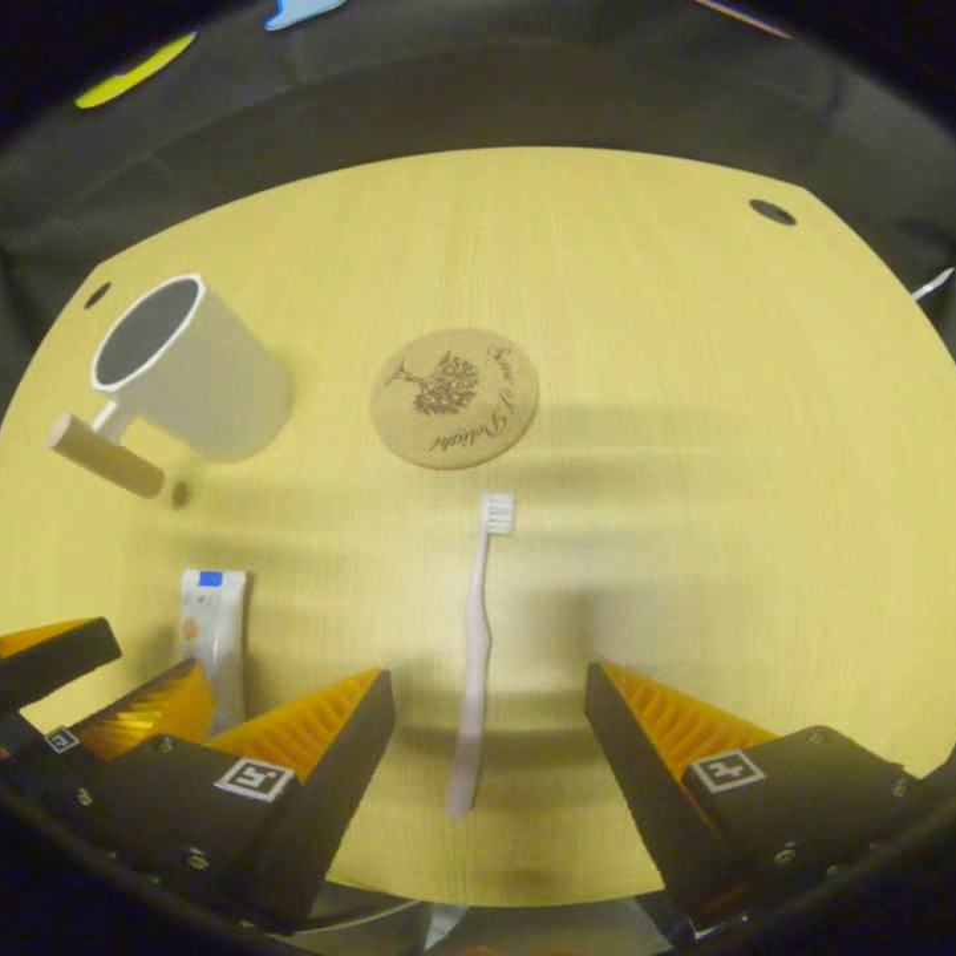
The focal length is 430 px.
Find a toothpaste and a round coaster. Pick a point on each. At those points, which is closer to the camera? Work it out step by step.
Toothpaste: at (213, 588), depth ≈ 17.9 cm
Round coaster: at (454, 400), depth ≈ 21.6 cm
Compare the depths: 17.9 < 21.6
Closer: toothpaste
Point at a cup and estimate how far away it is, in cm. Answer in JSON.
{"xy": [189, 376], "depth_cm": 14.4}
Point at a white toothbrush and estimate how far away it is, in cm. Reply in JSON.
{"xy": [495, 502], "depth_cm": 20.0}
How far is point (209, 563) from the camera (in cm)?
20.0
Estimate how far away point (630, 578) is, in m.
0.19
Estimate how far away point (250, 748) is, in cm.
7.8
